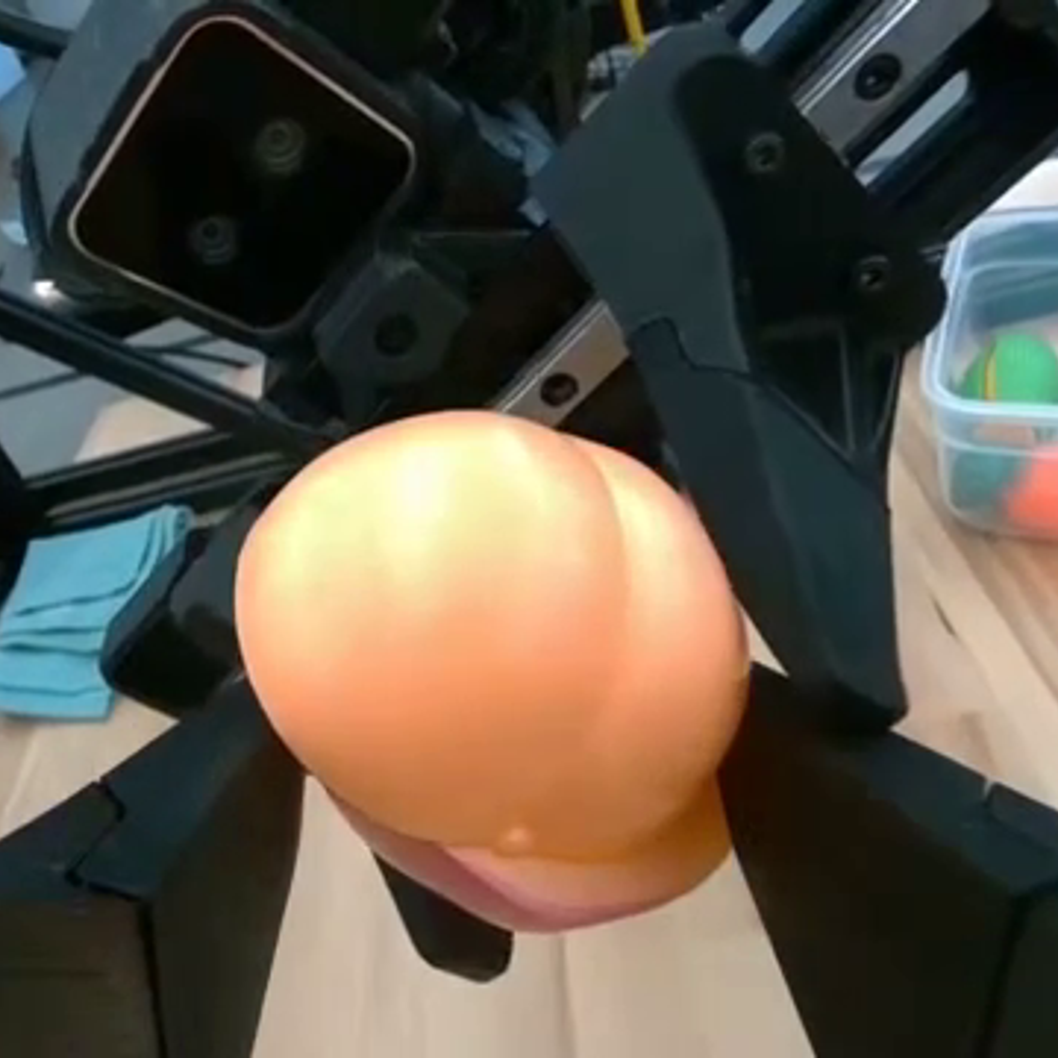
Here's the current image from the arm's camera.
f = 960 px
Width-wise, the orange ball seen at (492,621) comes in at 4.9 cm.
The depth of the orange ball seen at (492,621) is 7.9 cm.
